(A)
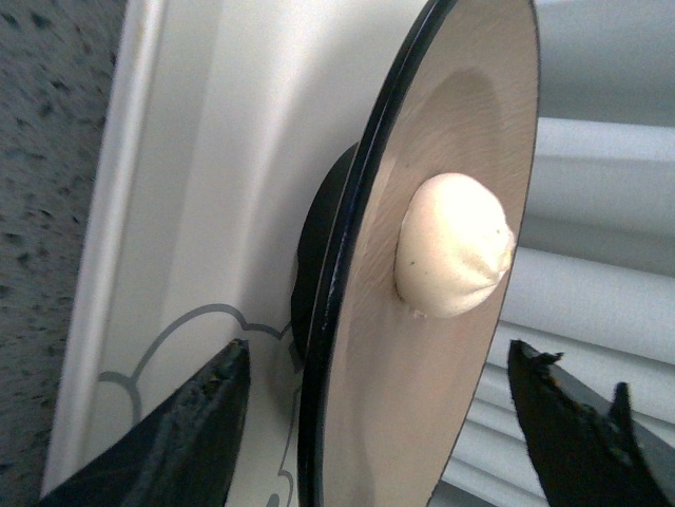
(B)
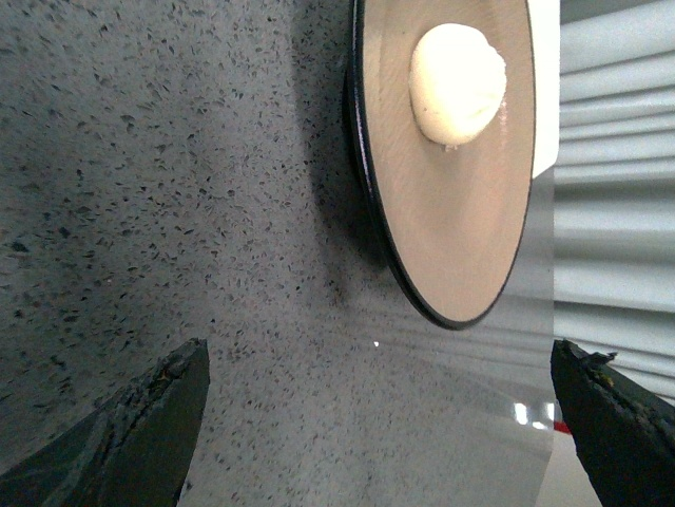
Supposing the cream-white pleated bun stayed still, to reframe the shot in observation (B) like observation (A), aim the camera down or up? up
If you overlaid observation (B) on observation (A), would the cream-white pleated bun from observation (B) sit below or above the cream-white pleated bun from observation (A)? above
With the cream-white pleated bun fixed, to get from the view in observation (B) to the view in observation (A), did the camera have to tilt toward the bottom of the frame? no
